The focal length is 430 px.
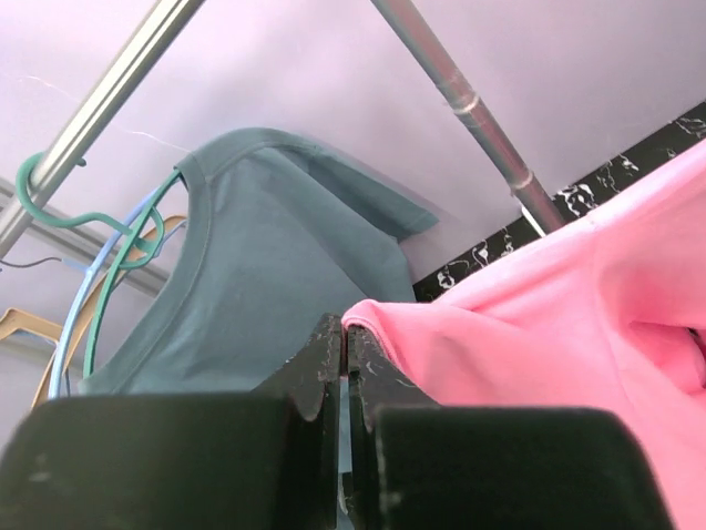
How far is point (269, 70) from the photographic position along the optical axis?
0.475m

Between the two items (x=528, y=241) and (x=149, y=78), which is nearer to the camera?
(x=149, y=78)

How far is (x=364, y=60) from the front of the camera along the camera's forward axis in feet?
1.594

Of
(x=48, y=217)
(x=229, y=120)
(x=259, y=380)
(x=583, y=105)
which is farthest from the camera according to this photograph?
(x=583, y=105)

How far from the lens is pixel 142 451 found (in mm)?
31

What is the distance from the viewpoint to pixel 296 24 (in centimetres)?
44.9

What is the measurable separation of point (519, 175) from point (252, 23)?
30.7 centimetres

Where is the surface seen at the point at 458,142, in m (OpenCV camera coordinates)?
(0.142, -0.165, 0.582)

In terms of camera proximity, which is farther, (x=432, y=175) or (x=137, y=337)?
(x=432, y=175)

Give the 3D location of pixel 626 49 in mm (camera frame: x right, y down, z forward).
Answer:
(341, -269, 534)

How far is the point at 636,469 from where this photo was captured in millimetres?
31

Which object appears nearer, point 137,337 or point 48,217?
point 48,217

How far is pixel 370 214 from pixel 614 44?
0.366 metres

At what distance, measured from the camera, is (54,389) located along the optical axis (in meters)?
0.362

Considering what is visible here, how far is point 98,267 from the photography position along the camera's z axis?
391 mm

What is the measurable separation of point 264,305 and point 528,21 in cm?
43.6

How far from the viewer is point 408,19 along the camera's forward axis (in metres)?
0.286

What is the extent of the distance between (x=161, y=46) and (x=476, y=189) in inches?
18.91

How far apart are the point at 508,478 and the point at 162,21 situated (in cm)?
31.0

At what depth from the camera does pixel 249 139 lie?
1.503ft

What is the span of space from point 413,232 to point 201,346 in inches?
13.96

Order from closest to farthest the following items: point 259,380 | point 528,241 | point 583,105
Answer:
1. point 259,380
2. point 583,105
3. point 528,241

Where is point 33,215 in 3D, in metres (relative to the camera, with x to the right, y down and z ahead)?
(-0.235, -0.036, 0.315)
